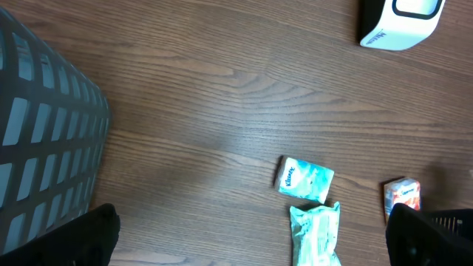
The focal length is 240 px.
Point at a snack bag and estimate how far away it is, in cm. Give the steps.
Position in the image: (314, 222)
Opposite edges: (292, 234), (337, 233)
Span in the image = √((337 - 292)² + (234 - 233)²) = 45 px
Real span ≈ 6.7 cm
Depth = focal length · real span / span in the image = 240 · 6.7 / 45 = 35.7 cm
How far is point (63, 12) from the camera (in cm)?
32.5
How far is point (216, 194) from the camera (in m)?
0.355
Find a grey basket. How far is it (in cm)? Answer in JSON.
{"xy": [55, 110], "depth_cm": 16.3}
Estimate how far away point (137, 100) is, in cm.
33.9
